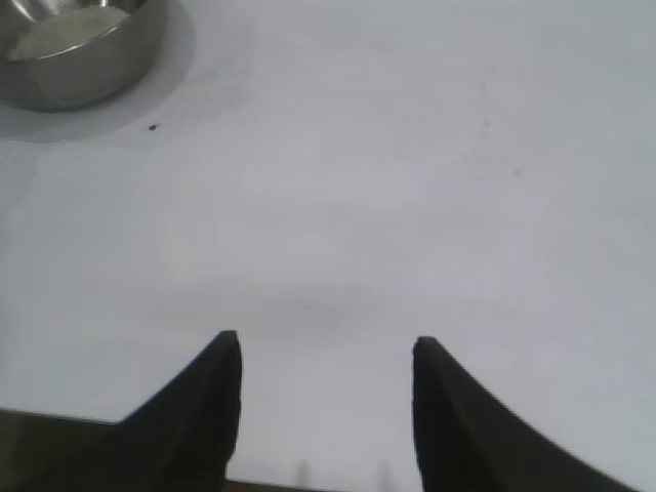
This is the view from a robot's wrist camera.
range to the bowl @ (72, 50) = 13.7 inches.
Euclidean distance the bowl @ (72, 50) to the point at (328, 171) = 7.3 inches.
the point at (328, 171) camera distance = 14.9 inches.
camera range to the point at (149, 194) = 14.7 inches.
